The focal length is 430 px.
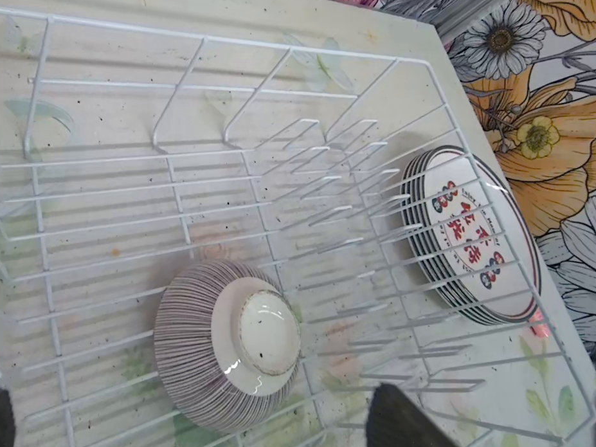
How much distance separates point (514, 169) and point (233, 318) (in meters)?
0.692

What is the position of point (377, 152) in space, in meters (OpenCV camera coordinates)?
(0.094, -0.086, 0.582)

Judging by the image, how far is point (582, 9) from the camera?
739 millimetres

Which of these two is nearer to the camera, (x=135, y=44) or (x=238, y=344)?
(x=238, y=344)

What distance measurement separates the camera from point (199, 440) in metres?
0.327

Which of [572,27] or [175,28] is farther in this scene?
[572,27]

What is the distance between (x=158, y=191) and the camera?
1.181ft

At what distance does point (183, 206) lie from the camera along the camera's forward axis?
0.374 meters

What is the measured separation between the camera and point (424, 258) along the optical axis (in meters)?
0.494

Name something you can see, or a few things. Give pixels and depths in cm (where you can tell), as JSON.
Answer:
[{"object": "plate prongs", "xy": [326, 169], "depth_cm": 51.2}, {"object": "dish rack", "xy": [193, 44]}, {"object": "ribbed bowl", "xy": [219, 343], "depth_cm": 27.9}]

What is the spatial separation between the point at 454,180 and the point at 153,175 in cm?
40.2

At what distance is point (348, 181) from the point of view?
1.739 feet

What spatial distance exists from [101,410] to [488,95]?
794 millimetres

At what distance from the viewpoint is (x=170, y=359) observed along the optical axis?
0.930ft

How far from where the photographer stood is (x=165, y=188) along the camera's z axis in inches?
14.41

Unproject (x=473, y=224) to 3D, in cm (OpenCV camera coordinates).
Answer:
(20.6, -0.4, 60.6)

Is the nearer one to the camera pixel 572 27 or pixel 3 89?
pixel 3 89

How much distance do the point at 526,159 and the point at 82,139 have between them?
0.734m
